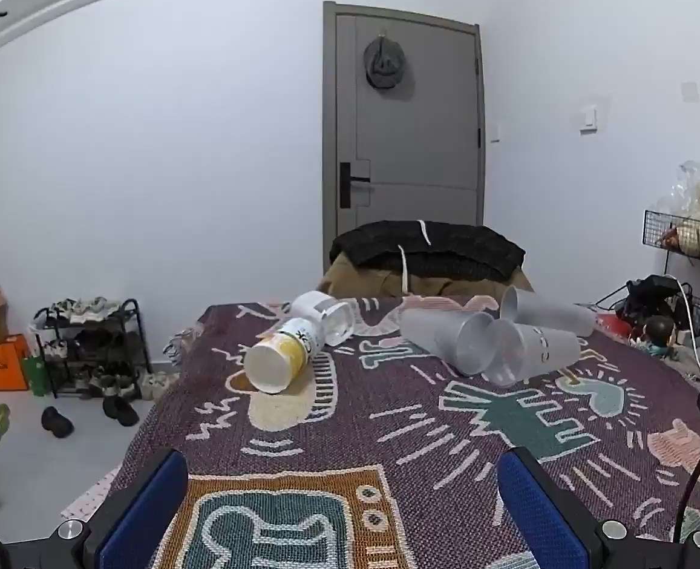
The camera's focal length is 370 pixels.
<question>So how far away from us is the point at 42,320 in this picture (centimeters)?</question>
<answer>I'd estimate 148.3 centimeters.</answer>
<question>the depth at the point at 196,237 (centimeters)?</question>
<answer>It's roughly 181.3 centimeters from the lens.</answer>
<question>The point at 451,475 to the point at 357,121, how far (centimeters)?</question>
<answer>Looks like 182.8 centimeters.</answer>
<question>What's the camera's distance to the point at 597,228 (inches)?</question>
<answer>44.8 inches or so.</answer>
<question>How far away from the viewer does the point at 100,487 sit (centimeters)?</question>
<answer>Close to 57.8 centimeters.</answer>
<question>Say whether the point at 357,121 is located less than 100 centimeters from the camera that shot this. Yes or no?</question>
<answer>No</answer>
